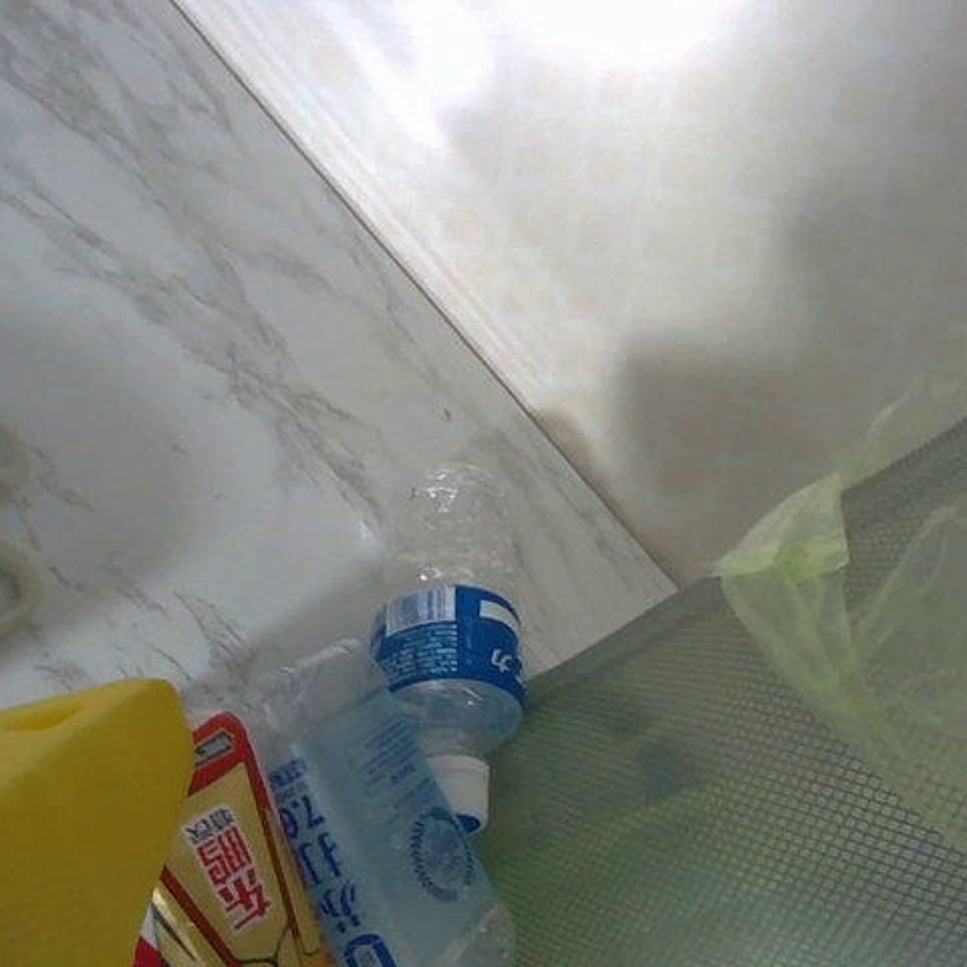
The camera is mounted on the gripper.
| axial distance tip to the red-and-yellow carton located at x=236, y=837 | 2.3 inches |
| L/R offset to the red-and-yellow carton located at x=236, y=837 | left: 3.5 inches |
